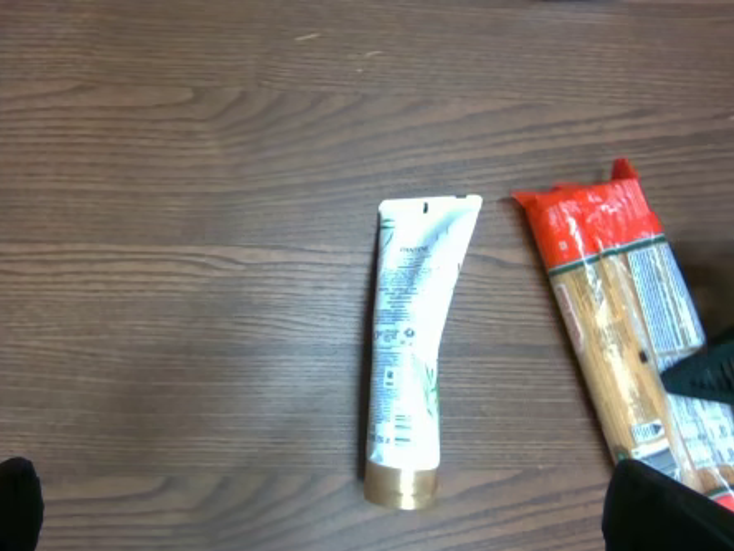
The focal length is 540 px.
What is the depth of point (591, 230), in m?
0.38
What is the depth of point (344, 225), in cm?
40.1
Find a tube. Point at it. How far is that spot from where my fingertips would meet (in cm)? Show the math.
Where the fingertips would meet: pixel (309, 489), depth ≈ 9.5 cm
Tube: pixel (427, 224), depth ≈ 37.3 cm
Ahead = object depth - fingertip depth = 37.3 - 9.5 = 27.8 cm
Right of the fingertips ≈ 7.9 cm
Down from the fingertips ≈ -8.6 cm
Straight-line distance = √(ahead² + right² + down²) = √(27.8² + 7.9² + (-8.6)²) = 30.2 cm
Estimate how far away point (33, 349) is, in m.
0.37
